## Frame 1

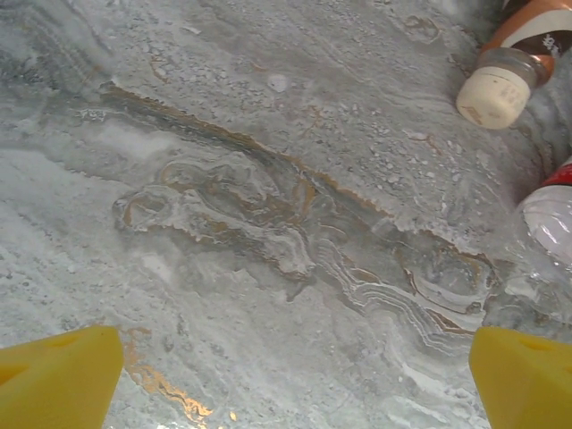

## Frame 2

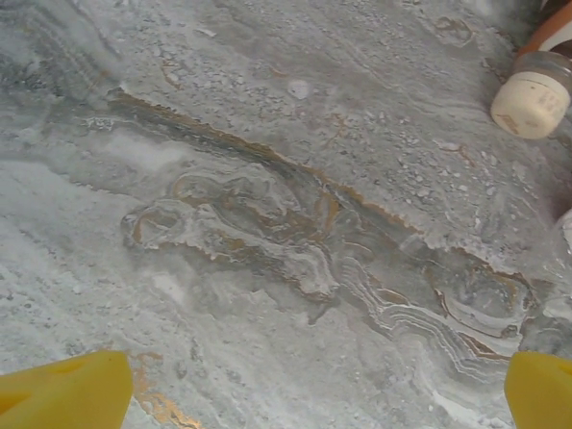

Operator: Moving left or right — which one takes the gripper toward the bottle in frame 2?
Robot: right
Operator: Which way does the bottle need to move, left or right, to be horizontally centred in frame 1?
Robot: left
